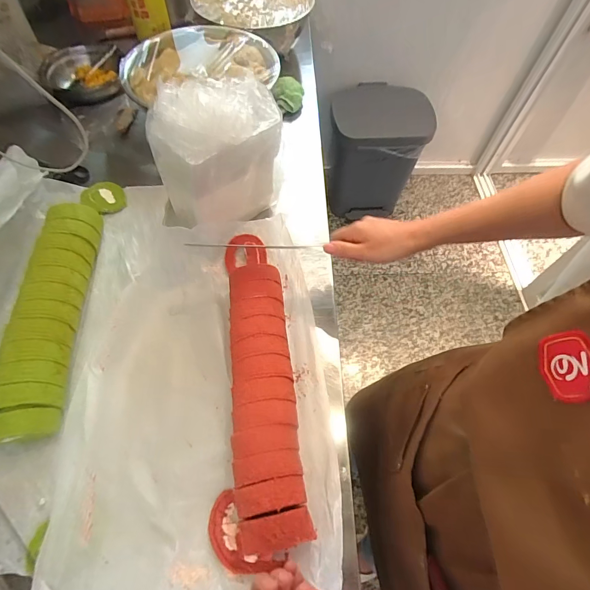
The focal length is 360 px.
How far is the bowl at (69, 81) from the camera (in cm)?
82.8
